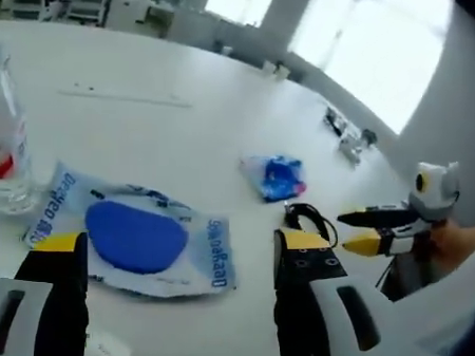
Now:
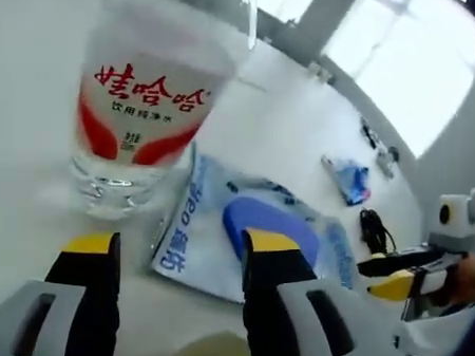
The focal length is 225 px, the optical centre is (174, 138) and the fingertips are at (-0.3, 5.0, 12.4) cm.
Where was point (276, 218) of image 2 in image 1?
[142, 218]
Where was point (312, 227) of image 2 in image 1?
[186, 226]
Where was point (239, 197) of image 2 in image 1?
[102, 201]
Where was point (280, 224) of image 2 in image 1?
[146, 224]
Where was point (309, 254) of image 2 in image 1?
[172, 251]
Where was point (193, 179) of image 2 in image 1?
[54, 188]
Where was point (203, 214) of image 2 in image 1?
[67, 214]
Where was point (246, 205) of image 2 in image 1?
[108, 208]
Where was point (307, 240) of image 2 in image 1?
[175, 238]
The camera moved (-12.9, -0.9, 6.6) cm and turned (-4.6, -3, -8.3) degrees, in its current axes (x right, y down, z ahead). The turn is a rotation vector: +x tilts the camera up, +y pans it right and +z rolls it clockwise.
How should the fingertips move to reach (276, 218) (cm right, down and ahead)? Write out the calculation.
In image 1: (142, 218)
Lens distortion: too large to triangulate
Estimated depth ≈ 17.6 cm
Right of the camera ≈ 9.0 cm
Down from the camera ≈ 7.1 cm
From the fingertips = (right, down, depth) − fingertips = (9.0, 7.1, 17.6) − (-0.3, 5.0, 12.4) = (9.3, 2.1, 5.2) cm
If I closed now, would that point be between the fingertips? no
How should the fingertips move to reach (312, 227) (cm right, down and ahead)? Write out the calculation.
In image 1: (186, 226)
Lens distortion: too large to triangulate
Estimated depth ≈ 18.9 cm
Right of the camera ≈ 14.5 cm
Down from the camera ≈ 9.4 cm
From the fingertips = (right, down, depth) − fingertips = (14.5, 9.4, 18.9) − (-0.3, 5.0, 12.4) = (14.8, 4.4, 6.5) cm
If I closed now, would that point be between the fingertips? no
